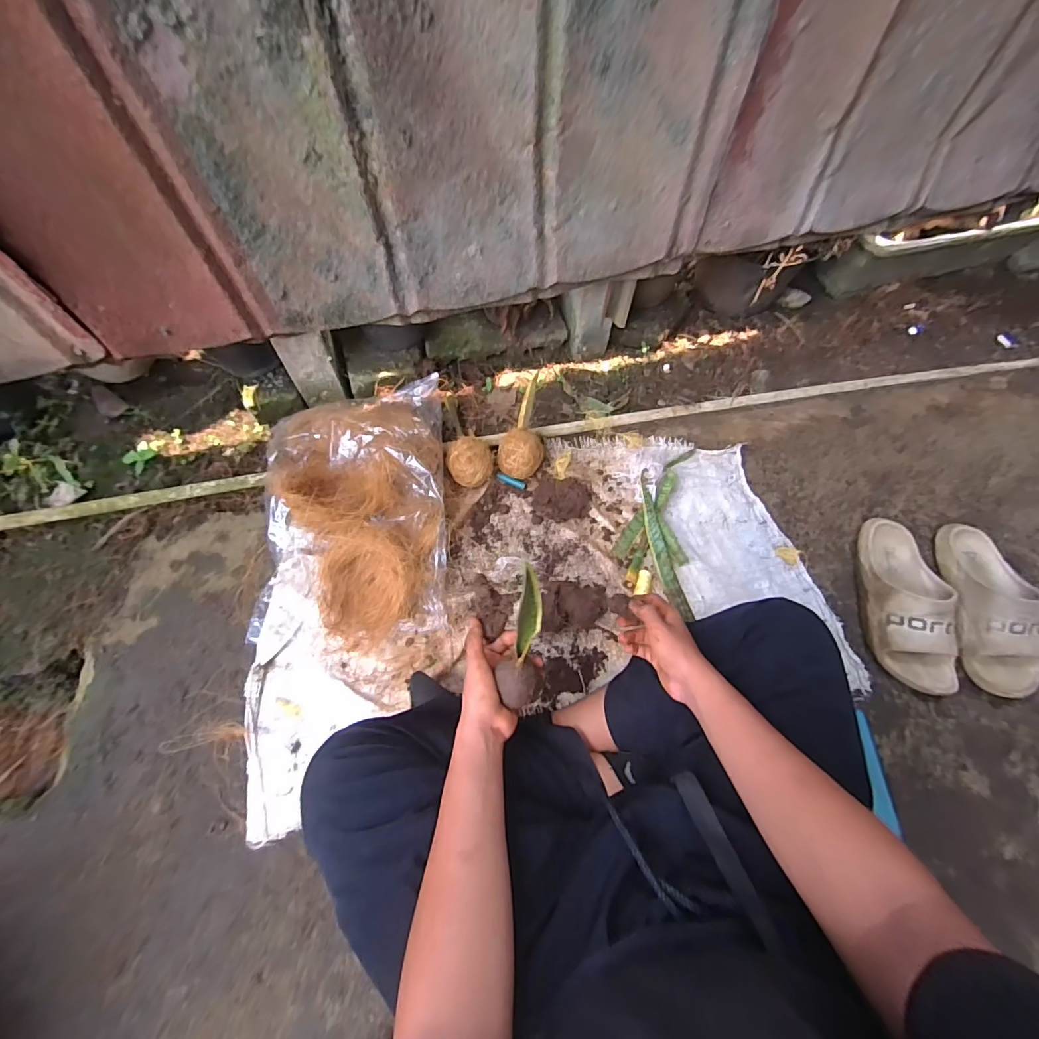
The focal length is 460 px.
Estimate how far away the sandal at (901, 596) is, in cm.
75.3
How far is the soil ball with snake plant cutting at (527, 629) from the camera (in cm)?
47.5
